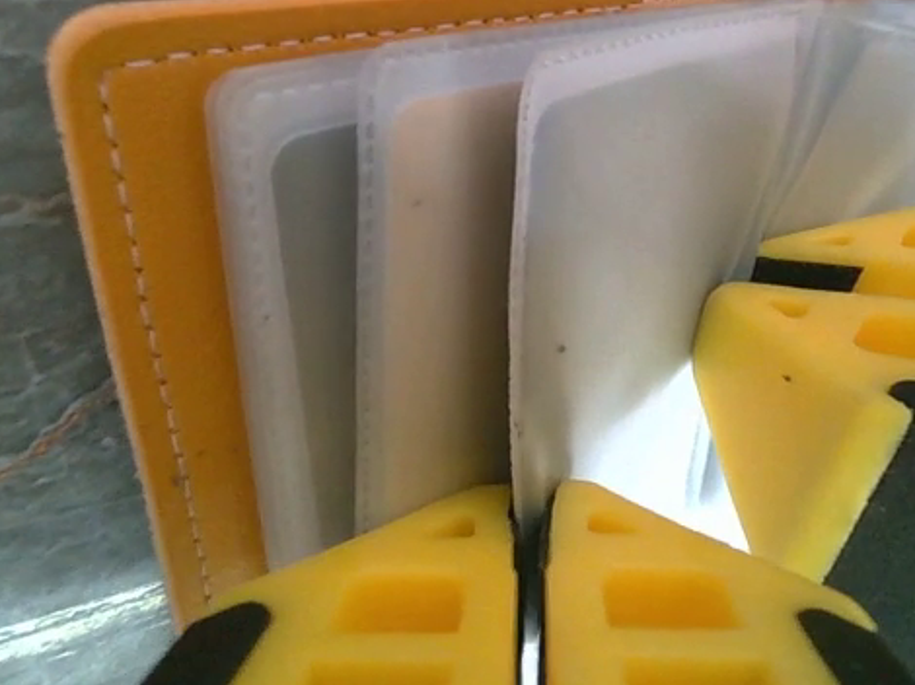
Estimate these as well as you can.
(1) What is the orange cover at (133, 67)'s position relative to the fingertips, in the tool frame?
a: right by 32 millimeters, up by 58 millimeters and back by 9 millimeters b: left by 32 millimeters, down by 58 millimeters and back by 9 millimeters c: right by 32 millimeters, down by 58 millimeters and back by 9 millimeters d: left by 32 millimeters, up by 58 millimeters and back by 9 millimeters
Solution: d
